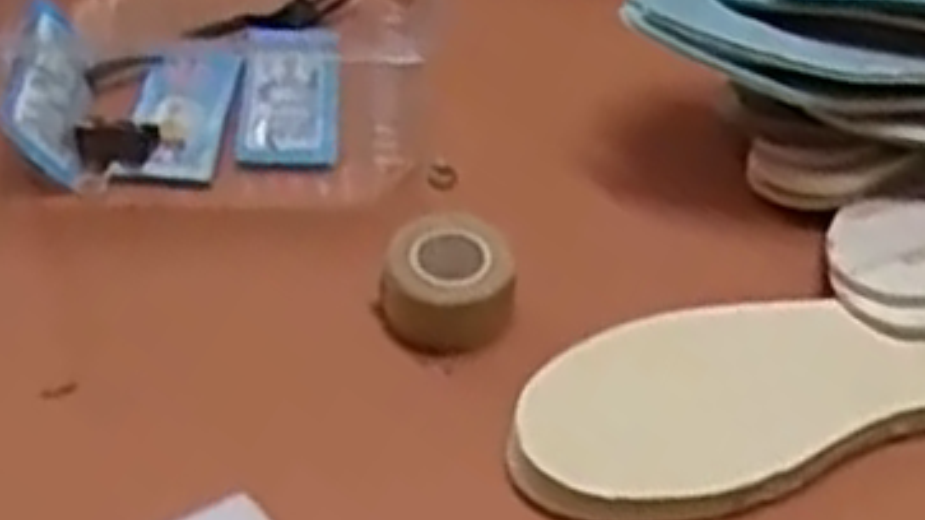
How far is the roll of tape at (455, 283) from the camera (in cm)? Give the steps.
Edge pixels: (446, 212), (446, 354)
Physical size: about 5.4 cm
Size in the image = 354 - 212 = 142 px
Focal length: about 1680 px
Distance = focal length * physical size / size in the image = 1680 * 5.4 / 142 = 63.9 cm
